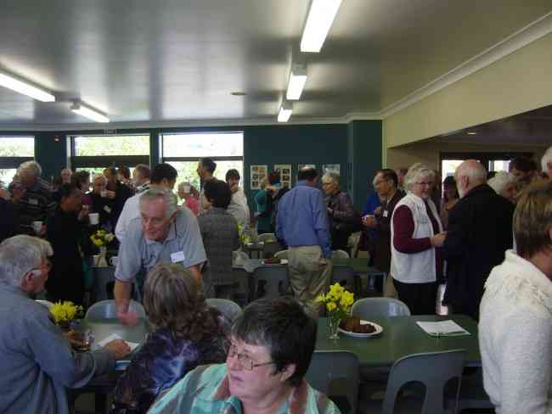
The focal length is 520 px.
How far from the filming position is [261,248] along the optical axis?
23.7 feet

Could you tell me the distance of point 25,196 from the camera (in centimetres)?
580

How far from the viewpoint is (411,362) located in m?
2.36

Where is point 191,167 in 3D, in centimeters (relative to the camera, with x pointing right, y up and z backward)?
(-223, 104, -1362)

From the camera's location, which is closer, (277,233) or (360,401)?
(360,401)

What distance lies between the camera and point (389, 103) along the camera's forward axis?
403 inches

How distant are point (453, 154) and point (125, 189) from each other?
310 inches

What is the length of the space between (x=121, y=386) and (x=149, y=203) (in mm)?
1289

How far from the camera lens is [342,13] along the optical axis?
4.66 metres

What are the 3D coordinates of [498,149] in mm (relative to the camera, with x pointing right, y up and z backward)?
(5383, 1384, -12445)

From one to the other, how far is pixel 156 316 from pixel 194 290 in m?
0.20

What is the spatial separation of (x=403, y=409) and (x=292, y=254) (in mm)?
2757

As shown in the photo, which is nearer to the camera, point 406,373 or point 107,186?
point 406,373

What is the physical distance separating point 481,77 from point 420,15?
198cm

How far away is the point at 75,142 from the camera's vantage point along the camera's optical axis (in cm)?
1377

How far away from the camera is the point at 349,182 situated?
12617 millimetres

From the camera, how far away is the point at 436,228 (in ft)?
13.6

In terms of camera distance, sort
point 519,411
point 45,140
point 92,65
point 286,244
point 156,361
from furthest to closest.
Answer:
point 45,140 → point 92,65 → point 286,244 → point 156,361 → point 519,411

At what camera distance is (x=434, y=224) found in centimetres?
414

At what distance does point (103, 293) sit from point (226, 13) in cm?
298

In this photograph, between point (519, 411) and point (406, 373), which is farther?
point (406, 373)

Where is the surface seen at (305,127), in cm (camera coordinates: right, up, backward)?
(75, 203, -1316)

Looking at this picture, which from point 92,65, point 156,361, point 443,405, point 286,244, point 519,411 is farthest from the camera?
point 92,65
